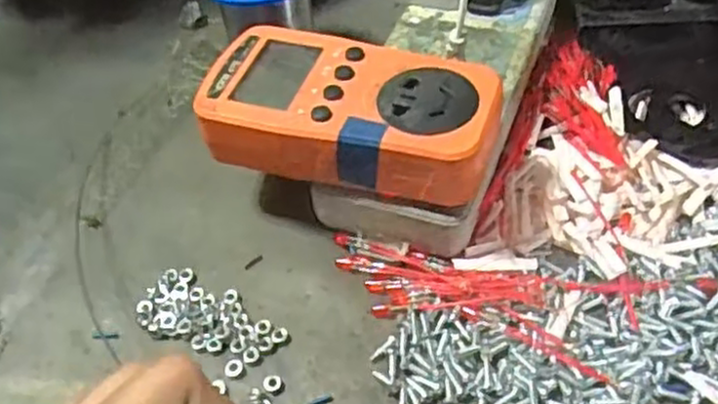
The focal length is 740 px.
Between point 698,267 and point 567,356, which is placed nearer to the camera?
point 567,356

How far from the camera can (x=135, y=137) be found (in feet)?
1.39

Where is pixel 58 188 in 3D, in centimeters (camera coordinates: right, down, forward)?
(-16.2, -0.7, 40.1)

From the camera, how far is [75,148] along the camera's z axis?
0.42m

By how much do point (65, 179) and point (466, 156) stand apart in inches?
8.99

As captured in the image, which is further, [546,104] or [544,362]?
[546,104]

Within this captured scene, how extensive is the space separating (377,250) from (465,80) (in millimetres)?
88

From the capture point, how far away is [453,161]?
30.1cm

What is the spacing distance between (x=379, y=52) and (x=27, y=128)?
229 millimetres

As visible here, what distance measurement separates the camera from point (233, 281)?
1.142 feet

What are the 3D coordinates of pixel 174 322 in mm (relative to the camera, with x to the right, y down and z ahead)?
(-82, 54, 330)

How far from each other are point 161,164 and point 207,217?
5.2 centimetres

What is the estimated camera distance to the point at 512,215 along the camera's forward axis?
0.35 m

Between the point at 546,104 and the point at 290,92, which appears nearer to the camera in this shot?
the point at 290,92

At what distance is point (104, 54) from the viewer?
493mm

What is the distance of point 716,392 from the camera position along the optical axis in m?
0.29

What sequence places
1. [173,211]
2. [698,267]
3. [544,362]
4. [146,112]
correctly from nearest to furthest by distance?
[544,362] → [698,267] → [173,211] → [146,112]

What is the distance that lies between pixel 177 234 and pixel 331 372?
0.376 feet

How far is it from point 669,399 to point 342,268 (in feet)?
0.48

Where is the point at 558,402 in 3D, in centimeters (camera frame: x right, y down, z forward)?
(7.8, 7.8, 28.9)

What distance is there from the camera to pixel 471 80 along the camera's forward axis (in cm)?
32.8

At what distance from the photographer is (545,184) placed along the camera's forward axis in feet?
1.18

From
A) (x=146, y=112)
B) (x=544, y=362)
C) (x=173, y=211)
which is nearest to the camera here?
(x=544, y=362)
